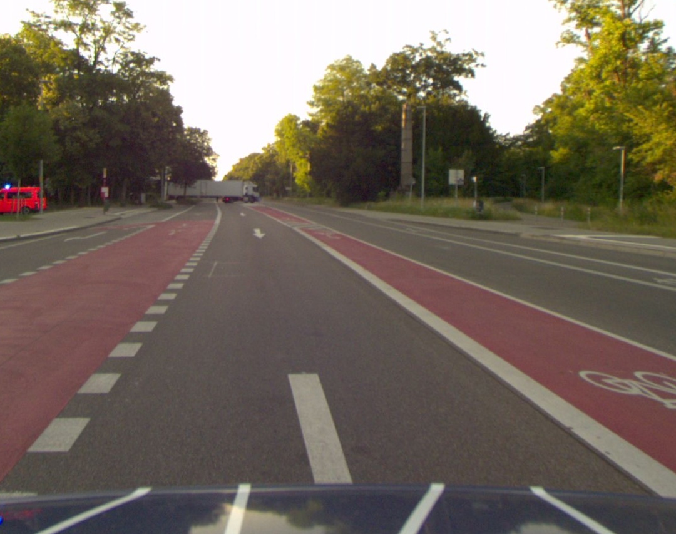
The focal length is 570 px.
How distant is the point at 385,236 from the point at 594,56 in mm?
35462

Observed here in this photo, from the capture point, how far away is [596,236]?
79.1 ft

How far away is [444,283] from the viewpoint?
11237mm

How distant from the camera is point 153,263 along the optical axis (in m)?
13.2

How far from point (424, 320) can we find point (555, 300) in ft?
10.6

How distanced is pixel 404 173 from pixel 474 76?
1674 cm

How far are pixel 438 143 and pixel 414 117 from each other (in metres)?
9.28

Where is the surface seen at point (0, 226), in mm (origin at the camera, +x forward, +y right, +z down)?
(23527, -15296, -1694)

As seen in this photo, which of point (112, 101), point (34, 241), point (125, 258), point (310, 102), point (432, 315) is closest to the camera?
point (432, 315)

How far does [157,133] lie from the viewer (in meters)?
53.1

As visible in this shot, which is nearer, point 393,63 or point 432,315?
point 432,315

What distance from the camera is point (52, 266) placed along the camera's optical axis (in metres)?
12.9

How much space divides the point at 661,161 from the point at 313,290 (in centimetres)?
3611

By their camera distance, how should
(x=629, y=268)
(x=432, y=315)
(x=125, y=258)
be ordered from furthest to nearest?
(x=629, y=268)
(x=125, y=258)
(x=432, y=315)

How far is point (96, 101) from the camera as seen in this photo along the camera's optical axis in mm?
47995

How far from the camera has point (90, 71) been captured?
5063 centimetres

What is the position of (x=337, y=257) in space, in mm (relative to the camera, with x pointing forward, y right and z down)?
(14708, -134, -269)

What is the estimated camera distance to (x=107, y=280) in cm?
1075

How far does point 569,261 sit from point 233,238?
10.7 meters

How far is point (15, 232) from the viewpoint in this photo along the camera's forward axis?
2183 centimetres

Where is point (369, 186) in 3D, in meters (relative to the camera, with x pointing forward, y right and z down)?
(77.16, 3.55, -10.82)

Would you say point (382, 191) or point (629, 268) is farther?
point (382, 191)

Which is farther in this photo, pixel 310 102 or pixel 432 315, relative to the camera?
pixel 310 102
